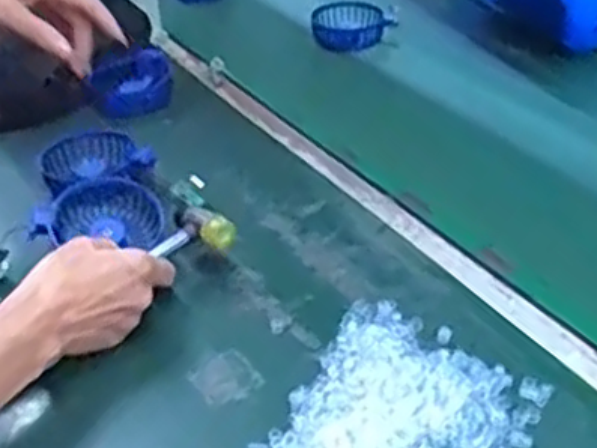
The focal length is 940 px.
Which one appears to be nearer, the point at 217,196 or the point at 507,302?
the point at 507,302

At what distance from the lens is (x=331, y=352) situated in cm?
67.0

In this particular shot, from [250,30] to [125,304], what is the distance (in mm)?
625

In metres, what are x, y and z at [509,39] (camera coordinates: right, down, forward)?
(0.258, -0.226, 1.145)

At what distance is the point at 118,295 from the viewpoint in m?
0.668

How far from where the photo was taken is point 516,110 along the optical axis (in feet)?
3.578

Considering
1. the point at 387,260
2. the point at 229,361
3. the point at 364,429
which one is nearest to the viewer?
the point at 364,429

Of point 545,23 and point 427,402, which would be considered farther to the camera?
point 545,23

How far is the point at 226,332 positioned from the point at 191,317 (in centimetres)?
3.8

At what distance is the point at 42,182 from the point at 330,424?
1.346ft

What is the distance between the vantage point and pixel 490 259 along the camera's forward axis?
2.720 feet

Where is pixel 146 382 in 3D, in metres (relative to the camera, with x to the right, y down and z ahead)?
(-0.108, 0.113, 0.676)

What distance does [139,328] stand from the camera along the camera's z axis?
0.720m

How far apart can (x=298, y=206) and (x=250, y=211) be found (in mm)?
43

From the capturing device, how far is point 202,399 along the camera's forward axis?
2.146 feet

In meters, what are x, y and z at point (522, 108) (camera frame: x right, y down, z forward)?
(0.261, -0.134, 1.089)

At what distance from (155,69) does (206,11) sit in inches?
10.63

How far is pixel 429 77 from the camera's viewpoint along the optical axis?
1.110 metres

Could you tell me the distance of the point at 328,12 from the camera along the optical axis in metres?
1.114

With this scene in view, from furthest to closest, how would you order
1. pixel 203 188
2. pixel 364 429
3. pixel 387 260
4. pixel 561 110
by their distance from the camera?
pixel 561 110 > pixel 203 188 > pixel 387 260 > pixel 364 429

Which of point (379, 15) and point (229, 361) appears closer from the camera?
point (229, 361)

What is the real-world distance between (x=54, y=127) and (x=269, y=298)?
352 mm

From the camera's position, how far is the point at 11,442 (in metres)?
0.651
